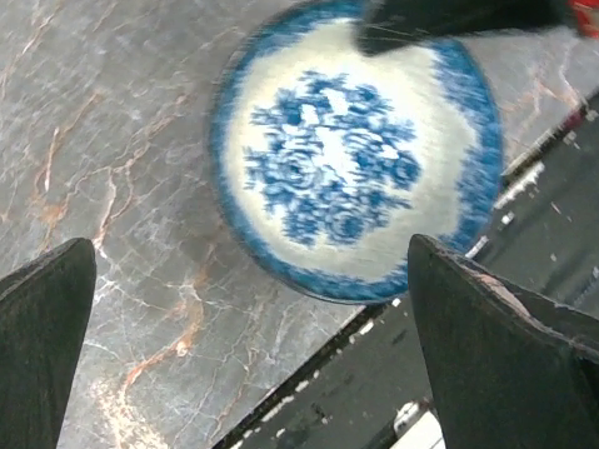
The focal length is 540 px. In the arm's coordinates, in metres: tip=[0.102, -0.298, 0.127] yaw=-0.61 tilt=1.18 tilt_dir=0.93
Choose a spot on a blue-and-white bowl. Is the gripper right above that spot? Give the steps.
Blue-and-white bowl: pixel (355, 138)
Going straight down, the gripper lands at: (238, 294)
Offset right in the image ≈ 0.053 m
Offset up in the image ≈ 0.066 m
Image right, in the arm's axes = (cos(yaw), sin(yaw)) = (cos(-0.61), sin(-0.61)) = (0.820, -0.573)
Image up, in the arm's axes = (-sin(yaw), cos(yaw)) = (0.573, 0.820)
Move = offset right × image right + offset up × image up = 0.053 × (0.820, -0.573) + 0.066 × (0.573, 0.820) = (0.081, 0.024) m
Goal = tip + move = (0.102, -0.298) + (0.081, 0.024) = (0.183, -0.274) m
Length of the move = √(0.081² + 0.024²) = 0.084 m
Lined up (within 0.02 m)? 0.084 ≥ 0.02, so no
